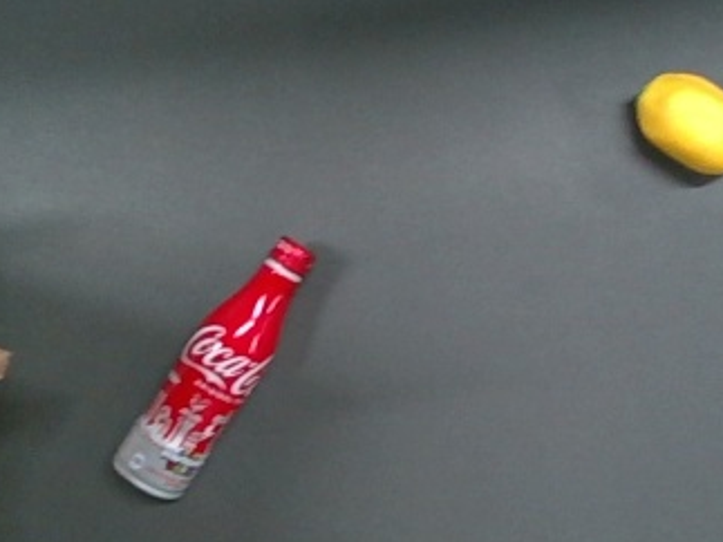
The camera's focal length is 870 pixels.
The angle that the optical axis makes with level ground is 86°.
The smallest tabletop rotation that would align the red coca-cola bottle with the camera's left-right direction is 56°.
